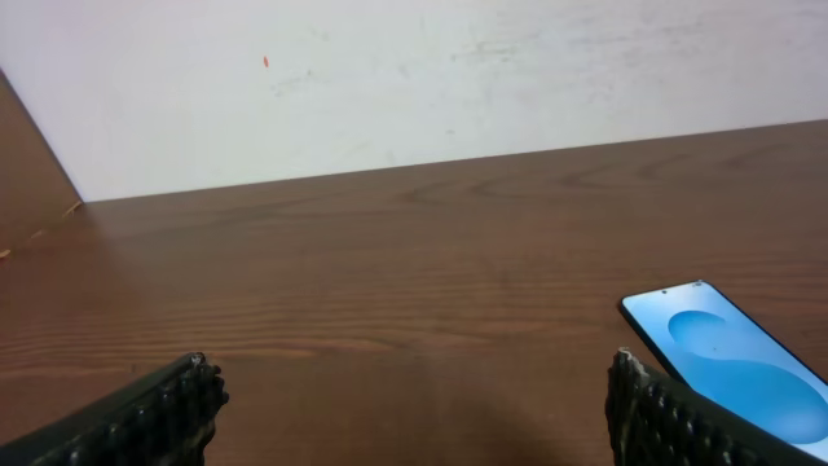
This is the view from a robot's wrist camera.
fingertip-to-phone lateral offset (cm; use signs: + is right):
+19.7
